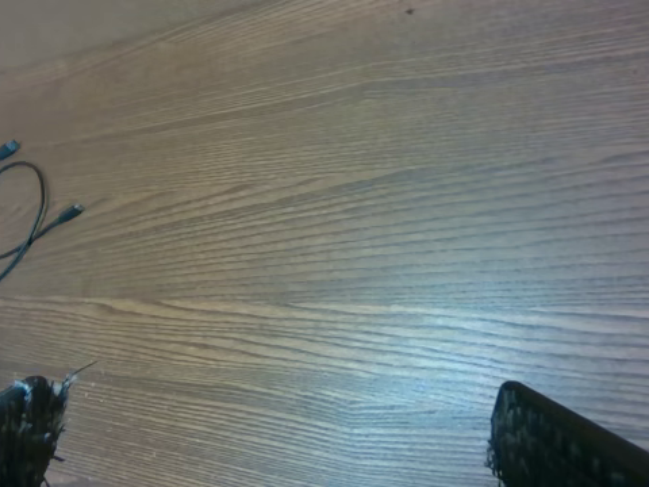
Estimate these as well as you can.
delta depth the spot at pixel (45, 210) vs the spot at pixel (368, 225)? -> 131 mm
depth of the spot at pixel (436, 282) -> 348 mm
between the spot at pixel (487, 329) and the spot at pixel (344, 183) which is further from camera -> the spot at pixel (344, 183)
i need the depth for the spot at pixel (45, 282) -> 468 mm
